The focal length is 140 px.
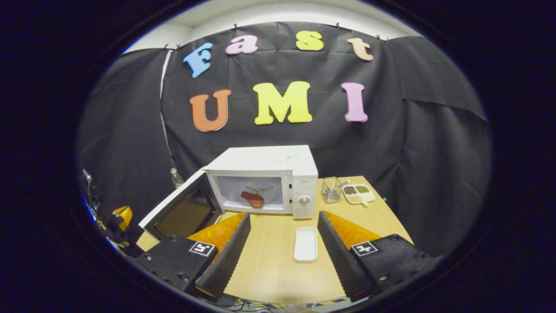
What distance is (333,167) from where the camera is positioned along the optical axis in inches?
36.21

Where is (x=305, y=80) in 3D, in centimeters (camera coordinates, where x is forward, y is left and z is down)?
(74.6, -15.4, -57.7)

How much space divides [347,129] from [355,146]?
0.146m

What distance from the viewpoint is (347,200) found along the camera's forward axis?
0.607m

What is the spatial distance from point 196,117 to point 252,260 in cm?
99.2

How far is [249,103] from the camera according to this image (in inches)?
32.19

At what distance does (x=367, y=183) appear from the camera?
71.3cm

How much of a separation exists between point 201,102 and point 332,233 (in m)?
1.045

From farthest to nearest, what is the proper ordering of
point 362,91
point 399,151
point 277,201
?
point 399,151 → point 362,91 → point 277,201

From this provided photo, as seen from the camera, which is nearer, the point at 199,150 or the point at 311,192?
the point at 311,192

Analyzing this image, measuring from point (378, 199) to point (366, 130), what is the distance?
524 mm

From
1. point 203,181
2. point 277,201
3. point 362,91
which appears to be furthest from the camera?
point 362,91

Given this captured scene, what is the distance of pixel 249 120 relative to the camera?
859mm

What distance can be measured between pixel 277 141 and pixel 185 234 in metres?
0.782

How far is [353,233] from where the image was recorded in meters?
0.088

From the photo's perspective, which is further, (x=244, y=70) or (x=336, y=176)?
(x=336, y=176)

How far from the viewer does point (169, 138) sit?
2.608ft

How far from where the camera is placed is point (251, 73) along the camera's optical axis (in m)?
0.731

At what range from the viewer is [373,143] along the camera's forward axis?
0.820m

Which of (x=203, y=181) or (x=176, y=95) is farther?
(x=176, y=95)

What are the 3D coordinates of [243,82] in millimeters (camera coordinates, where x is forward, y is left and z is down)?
(759, 251, -578)

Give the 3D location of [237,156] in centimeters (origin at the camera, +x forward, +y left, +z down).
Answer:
(59.8, 19.5, -1.9)

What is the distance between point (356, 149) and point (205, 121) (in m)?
1.064
